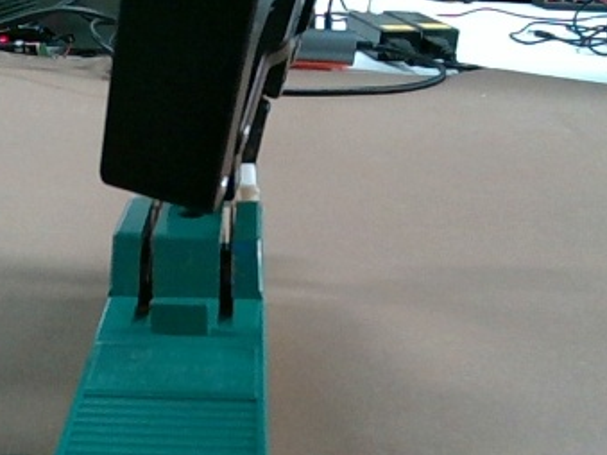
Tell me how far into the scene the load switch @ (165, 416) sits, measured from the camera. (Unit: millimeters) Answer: 144 mm
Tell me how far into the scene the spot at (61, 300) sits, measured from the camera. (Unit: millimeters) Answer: 239 mm
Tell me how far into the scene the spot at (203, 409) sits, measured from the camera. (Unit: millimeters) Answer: 148 mm
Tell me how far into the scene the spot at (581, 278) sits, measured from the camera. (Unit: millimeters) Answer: 287 mm
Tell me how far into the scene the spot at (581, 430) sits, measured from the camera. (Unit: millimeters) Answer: 199 mm
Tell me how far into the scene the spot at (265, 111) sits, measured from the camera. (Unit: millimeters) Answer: 216 mm
